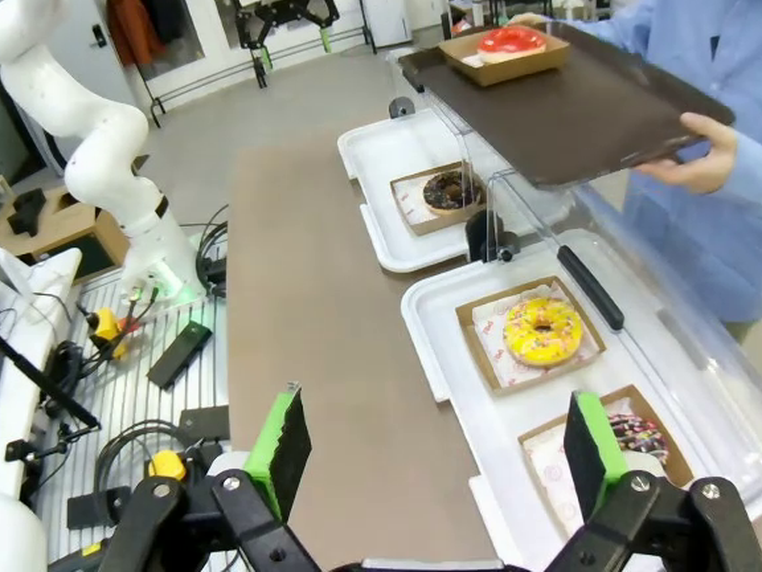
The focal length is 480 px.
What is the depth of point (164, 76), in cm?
362.0
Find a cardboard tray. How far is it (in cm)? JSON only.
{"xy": [445, 221], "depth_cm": 72.8}
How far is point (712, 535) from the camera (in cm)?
6.9
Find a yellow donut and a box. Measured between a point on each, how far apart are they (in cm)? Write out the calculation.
Yellow donut: pixel (543, 333), depth ≈ 54.3 cm
Box: pixel (466, 310), depth ≈ 59.6 cm
Gap across the image ≈ 8.7 cm
Depth gap = 59.6 - 54.3 = 5.3 cm
Total distance = sqrt(gap across the image^2 + depth gap^2) = sqrt(8.7^2 + 5.3^2) = 10.2 cm
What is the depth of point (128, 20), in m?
3.028
